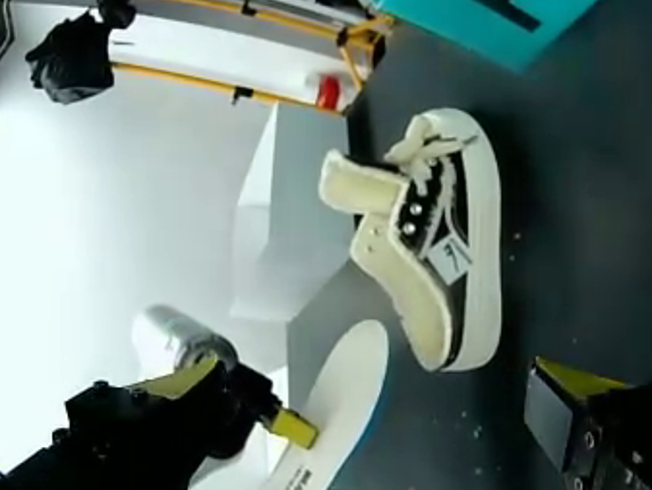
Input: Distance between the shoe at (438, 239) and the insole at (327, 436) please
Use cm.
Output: 19.5 cm
